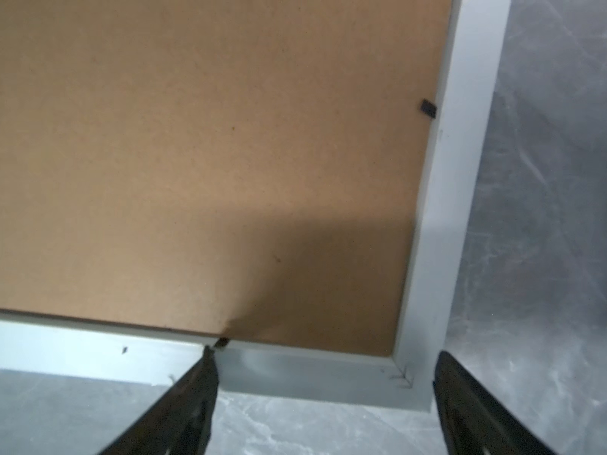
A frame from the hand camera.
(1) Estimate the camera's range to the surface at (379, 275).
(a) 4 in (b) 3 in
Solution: a
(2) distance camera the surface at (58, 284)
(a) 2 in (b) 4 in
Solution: b
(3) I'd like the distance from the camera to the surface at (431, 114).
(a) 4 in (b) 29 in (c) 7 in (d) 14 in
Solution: a
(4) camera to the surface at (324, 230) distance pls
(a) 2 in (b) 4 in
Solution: b
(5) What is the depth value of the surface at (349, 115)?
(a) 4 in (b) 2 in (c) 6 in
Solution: a
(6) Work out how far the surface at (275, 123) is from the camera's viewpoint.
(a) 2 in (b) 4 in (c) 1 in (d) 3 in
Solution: b
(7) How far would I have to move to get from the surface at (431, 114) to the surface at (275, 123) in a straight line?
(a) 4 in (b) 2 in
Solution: b
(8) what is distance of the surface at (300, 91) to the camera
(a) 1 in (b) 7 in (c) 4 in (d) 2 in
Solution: c
